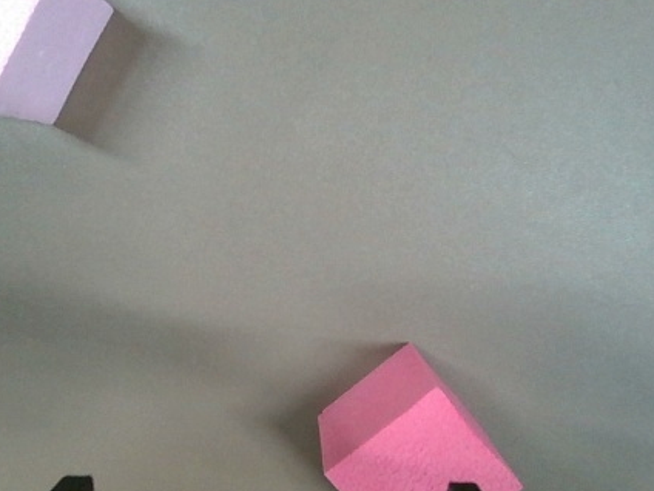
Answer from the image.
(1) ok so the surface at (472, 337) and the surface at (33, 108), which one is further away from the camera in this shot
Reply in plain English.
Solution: The surface at (472, 337) is further away.
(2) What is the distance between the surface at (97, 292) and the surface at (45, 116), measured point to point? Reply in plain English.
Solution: Close to 8.3 cm.
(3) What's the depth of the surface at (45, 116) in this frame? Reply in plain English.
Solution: 26.3 cm.
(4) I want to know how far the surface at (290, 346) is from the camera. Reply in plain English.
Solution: The surface at (290, 346) sits about 29.2 cm away.
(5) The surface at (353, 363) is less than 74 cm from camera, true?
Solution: yes
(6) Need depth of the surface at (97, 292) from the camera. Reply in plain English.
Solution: Approximately 28.5 cm.
